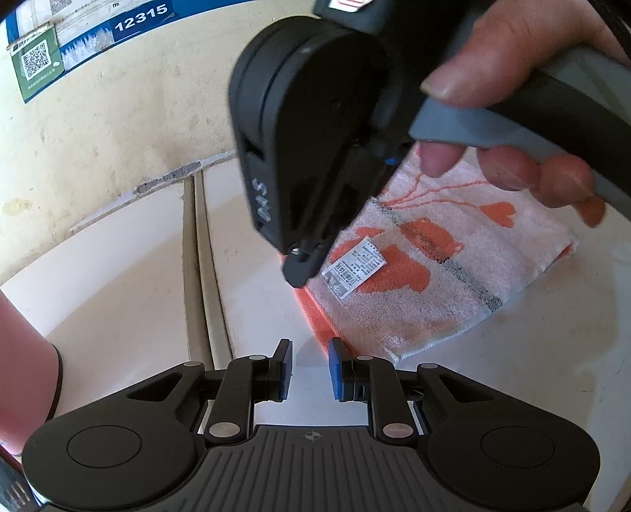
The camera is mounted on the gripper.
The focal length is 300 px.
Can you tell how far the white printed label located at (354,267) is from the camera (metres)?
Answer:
0.226
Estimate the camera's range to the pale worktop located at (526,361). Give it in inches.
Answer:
5.9
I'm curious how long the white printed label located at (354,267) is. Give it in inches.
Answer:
2.0
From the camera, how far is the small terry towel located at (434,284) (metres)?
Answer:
0.201
